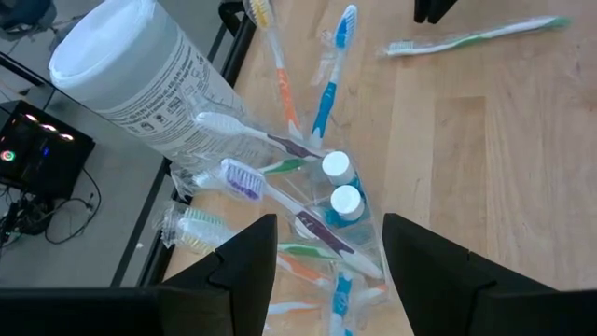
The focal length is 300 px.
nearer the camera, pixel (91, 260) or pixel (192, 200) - Pixel (192, 200).
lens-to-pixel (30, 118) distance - 6.1 ft.
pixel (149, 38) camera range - 0.7 ft.
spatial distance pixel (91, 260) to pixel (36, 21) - 7.6 ft.
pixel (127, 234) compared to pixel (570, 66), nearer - Pixel (570, 66).
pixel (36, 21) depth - 8.5 ft.
